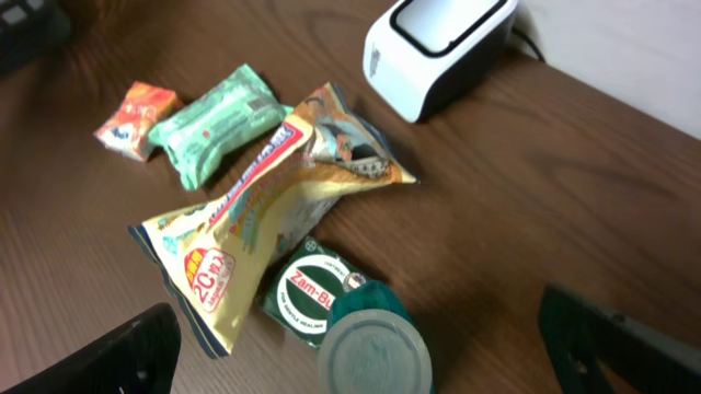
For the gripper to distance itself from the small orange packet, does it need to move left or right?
right
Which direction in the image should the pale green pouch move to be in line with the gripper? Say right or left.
right
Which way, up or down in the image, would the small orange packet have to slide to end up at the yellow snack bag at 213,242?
down
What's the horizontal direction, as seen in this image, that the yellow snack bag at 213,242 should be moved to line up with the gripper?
right
